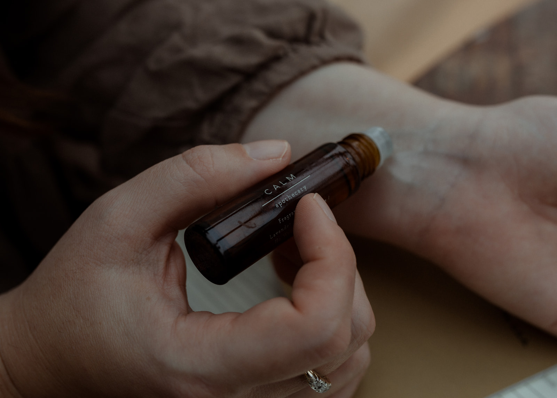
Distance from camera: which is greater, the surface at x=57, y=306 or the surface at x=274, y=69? The surface at x=274, y=69
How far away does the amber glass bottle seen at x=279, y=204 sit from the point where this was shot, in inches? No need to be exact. 6 inches
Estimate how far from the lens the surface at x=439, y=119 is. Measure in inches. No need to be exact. 9 inches
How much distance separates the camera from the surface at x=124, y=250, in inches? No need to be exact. 6 inches
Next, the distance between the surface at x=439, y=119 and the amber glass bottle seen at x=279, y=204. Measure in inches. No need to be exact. 4 inches
